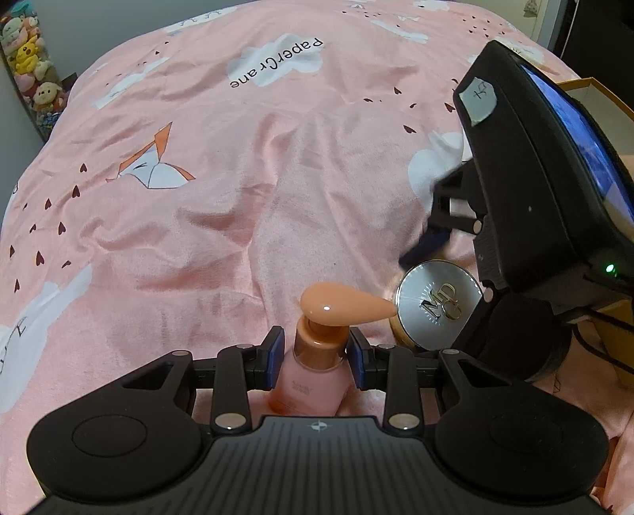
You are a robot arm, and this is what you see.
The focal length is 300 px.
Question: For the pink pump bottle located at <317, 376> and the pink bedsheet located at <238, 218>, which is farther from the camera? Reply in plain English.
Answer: The pink bedsheet is the farther one.

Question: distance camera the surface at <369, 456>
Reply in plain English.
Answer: The camera is 50 millimeters from the surface at <369, 456>.

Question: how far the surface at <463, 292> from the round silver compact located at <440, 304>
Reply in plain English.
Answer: Roughly 23 millimeters in a straight line.

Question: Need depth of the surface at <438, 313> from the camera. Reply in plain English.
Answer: Roughly 197 millimeters.

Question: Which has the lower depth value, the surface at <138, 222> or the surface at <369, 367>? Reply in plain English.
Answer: The surface at <369, 367>, by the look of it.

